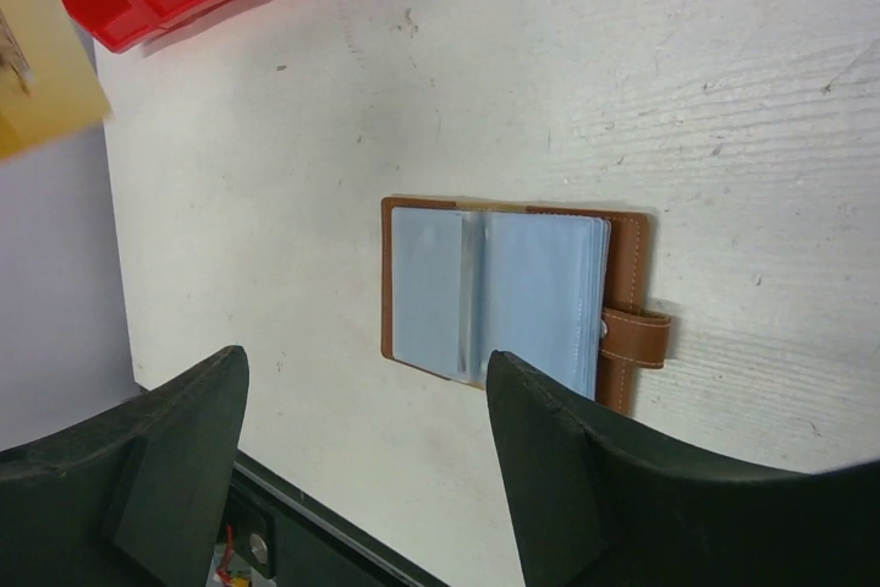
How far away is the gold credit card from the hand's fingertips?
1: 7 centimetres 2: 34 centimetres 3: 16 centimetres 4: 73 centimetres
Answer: 3
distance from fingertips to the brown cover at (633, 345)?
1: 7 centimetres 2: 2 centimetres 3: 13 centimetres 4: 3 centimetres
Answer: 3
